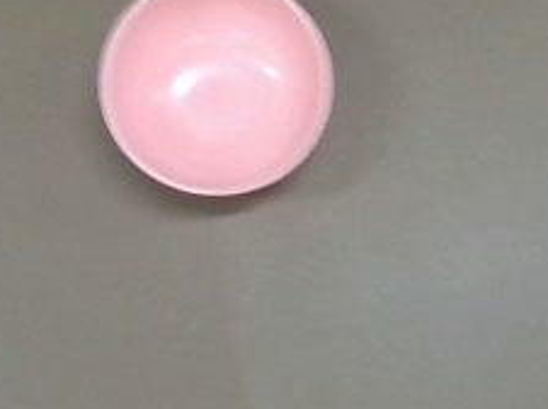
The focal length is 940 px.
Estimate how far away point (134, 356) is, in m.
0.597
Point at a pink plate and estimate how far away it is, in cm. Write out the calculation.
Location: (214, 71)
Edges: (100, 83), (330, 83)
Size in the image = 330 − 100 = 230 px
Actual size ≈ 13.6 cm
Distance = focal length × actual size / size in the image = 940 × 13.6 / 230 = 55.6 cm
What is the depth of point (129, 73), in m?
0.562
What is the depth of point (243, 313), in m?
0.598
